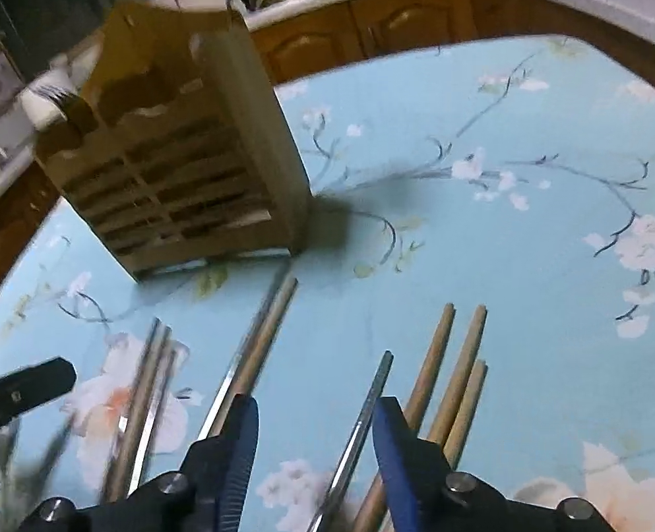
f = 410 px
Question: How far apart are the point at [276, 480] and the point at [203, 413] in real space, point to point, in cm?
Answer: 5.6 cm.

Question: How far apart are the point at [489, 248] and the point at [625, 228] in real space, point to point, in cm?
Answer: 8.1 cm.

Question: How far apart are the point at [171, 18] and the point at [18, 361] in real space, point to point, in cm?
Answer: 30.0 cm.

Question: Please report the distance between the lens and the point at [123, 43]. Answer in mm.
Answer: 215 mm.

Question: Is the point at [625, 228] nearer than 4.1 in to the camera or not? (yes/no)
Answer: No.

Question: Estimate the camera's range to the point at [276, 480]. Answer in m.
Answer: 0.147 m.

